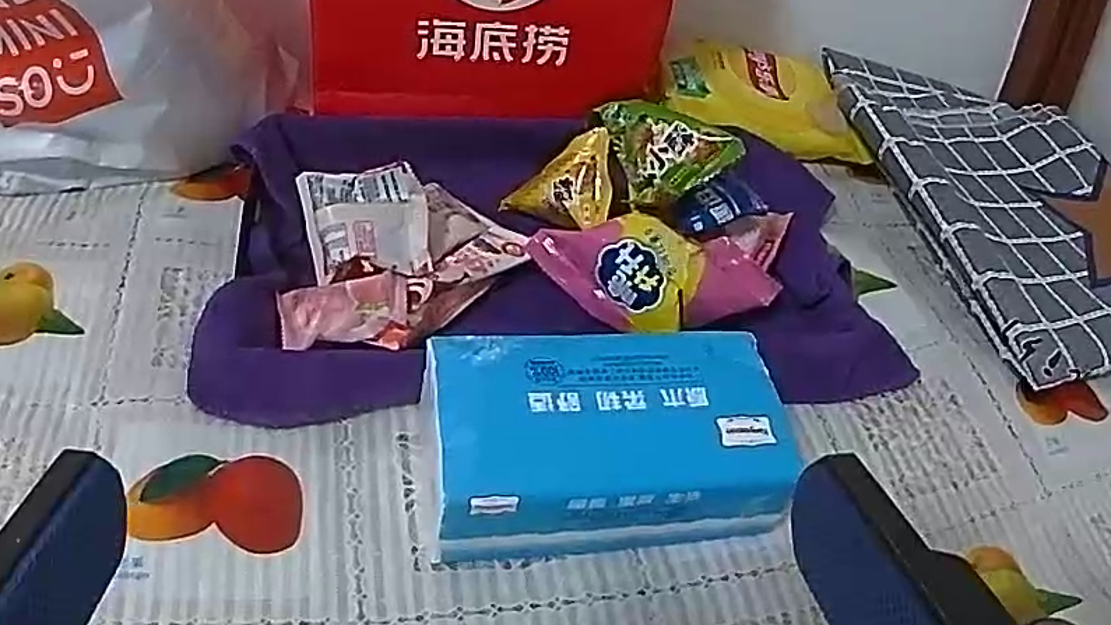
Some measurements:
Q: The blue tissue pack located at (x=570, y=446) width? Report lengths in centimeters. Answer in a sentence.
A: A gripper closing on the blue tissue pack located at (x=570, y=446) needs an opening of about 9.3 centimeters.
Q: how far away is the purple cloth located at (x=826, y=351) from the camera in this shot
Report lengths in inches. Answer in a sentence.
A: Relative to the camera, the purple cloth located at (x=826, y=351) sits at a depth of 16.6 inches.
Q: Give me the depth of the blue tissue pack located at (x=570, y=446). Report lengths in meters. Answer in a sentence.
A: The z-distance from the camera to the blue tissue pack located at (x=570, y=446) is 0.332 meters.
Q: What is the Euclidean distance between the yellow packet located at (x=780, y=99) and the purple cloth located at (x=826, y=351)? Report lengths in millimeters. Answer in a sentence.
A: The vector from the yellow packet located at (x=780, y=99) to the purple cloth located at (x=826, y=351) has a length of 261 millimeters.
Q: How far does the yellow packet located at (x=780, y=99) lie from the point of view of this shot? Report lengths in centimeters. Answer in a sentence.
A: From where the picture was taken, the yellow packet located at (x=780, y=99) is about 61.9 centimeters away.
